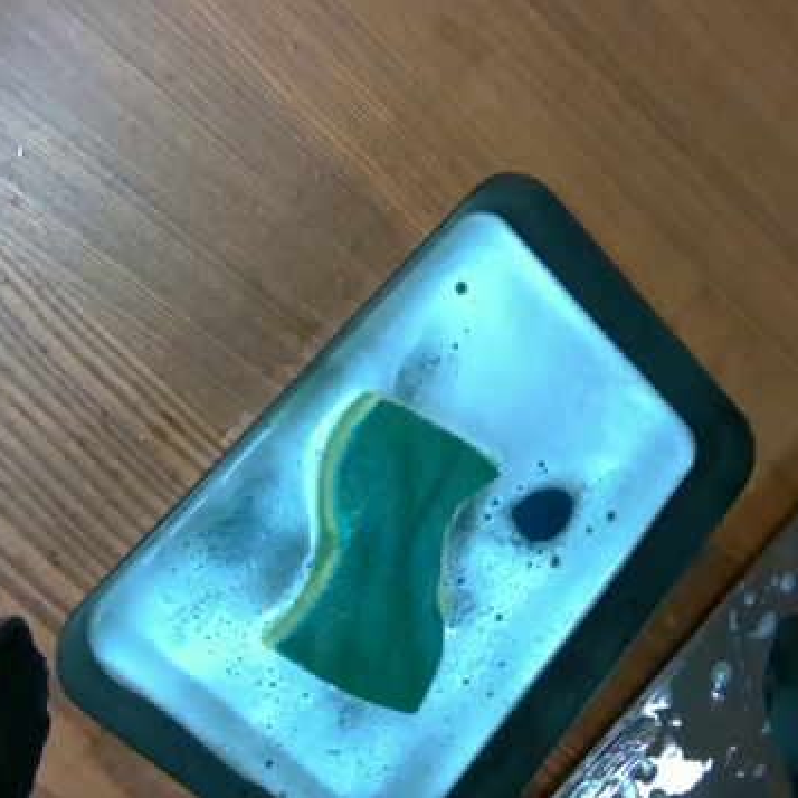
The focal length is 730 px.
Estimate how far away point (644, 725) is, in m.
0.359
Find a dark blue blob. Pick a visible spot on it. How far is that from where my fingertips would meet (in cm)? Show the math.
Where the fingertips would meet: pixel (399, 656), depth ≈ 9.5 cm
Dark blue blob: pixel (542, 515), depth ≈ 34.0 cm
Ahead = object depth - fingertip depth = 34.0 - 9.5 = 24.5 cm
Right of the fingertips ≈ 6.5 cm
Down from the fingertips ≈ 2.0 cm
Total distance = sqrt(ahead^2 + right^2 + down^2) = sqrt(24.5^2 + 6.5^2 + 2.0^2) = 25.4 cm
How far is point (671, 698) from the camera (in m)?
0.364
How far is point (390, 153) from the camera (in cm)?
33.0
